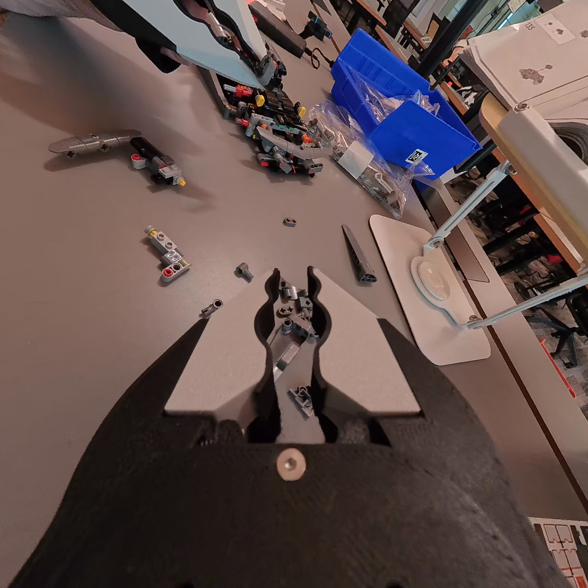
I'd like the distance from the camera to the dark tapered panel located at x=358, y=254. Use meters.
0.293

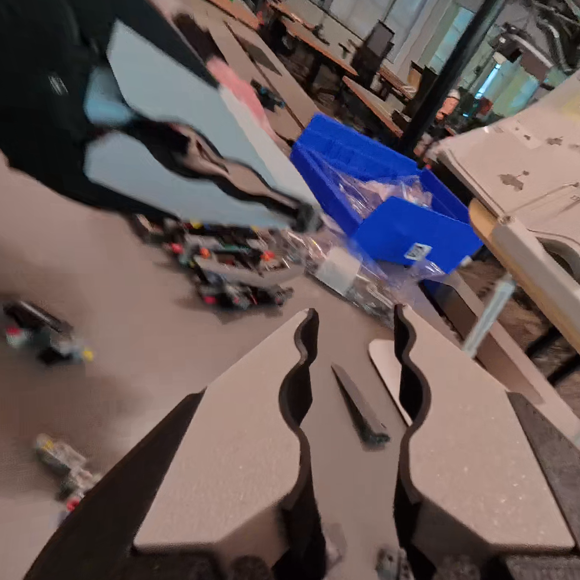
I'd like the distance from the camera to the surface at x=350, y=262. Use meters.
0.485

